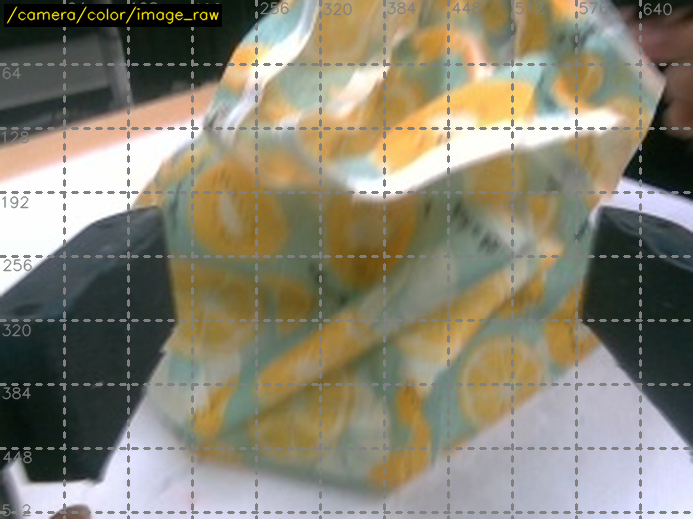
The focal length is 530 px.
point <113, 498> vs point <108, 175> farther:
point <108, 175>
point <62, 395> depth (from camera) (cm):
6.8
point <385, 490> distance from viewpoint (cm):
21.8
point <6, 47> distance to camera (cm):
147.3
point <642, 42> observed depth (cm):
27.7
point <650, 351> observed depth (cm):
8.5
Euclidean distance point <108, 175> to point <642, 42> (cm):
36.1
